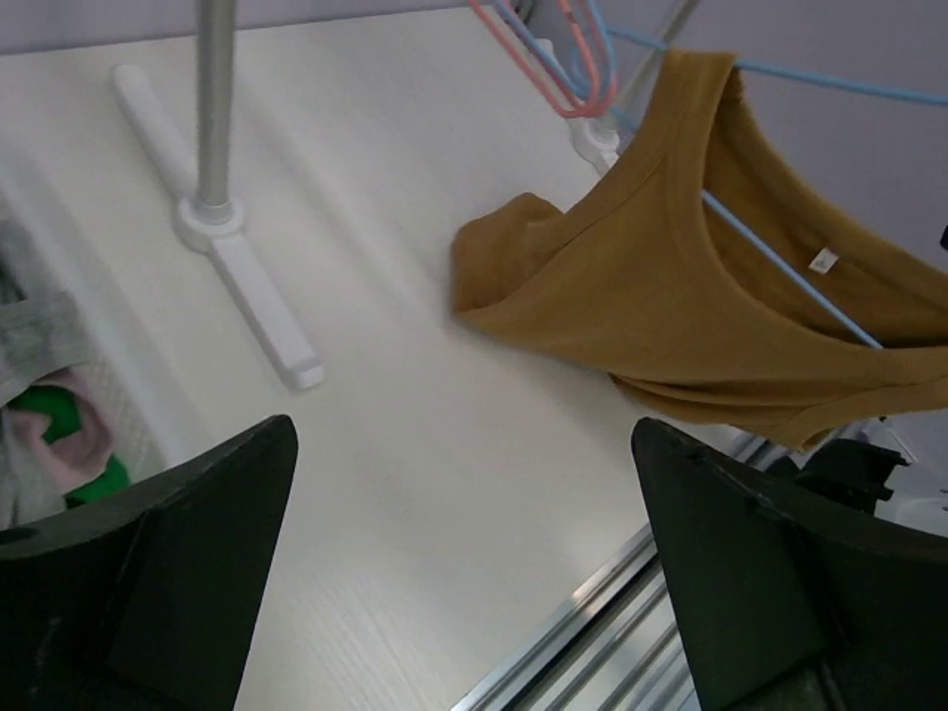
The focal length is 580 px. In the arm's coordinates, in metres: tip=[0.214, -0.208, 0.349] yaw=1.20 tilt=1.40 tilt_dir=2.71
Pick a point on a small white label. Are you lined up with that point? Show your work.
Small white label: pixel (827, 258)
Where the gripper would land if lowered straight down: (308, 600)
Gap right in the image ≈ 0.259 m
Gap up in the image ≈ 0.182 m
Image right, in the arm's axes = (cos(yaw), sin(yaw)) = (cos(1.20), sin(1.20)) = (0.362, 0.932)
Image up, in the arm's axes = (-sin(yaw), cos(yaw)) = (-0.932, 0.362)
Move = gap right · image right + gap up · image up = 0.259 · (0.362, 0.932) + 0.182 · (-0.932, 0.362) = (-0.076, 0.307) m
Target = tip + move = (0.214, -0.208) + (-0.076, 0.307) = (0.138, 0.099) m
Distance to move = √((-0.076)² + 0.307²) = 0.316 m
Lined up (within 0.02 m)? 0.316 ≥ 0.02, so no
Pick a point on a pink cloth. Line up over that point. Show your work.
Pink cloth: pixel (77, 458)
Where the gripper would land if lowered straight down: (308, 600)
Gap right in the image ≈ -0.162 m
Gap up in the image ≈ 0.068 m
Image right, in the arm's axes = (cos(yaw), sin(yaw)) = (cos(1.20), sin(1.20)) = (0.362, 0.932)
Image up, in the arm's axes = (-sin(yaw), cos(yaw)) = (-0.932, 0.362)
Move = gap right · image right + gap up · image up = -0.162 · (0.362, 0.932) + 0.068 · (-0.932, 0.362) = (-0.122, -0.126) m
Target = tip + move = (0.214, -0.208) + (-0.122, -0.126) = (0.092, -0.334) m
Distance to move = √((-0.122)² + (-0.126)²) = 0.175 m
Lined up to begin with (within 0.02 m)? 0.175 ≥ 0.02, so no
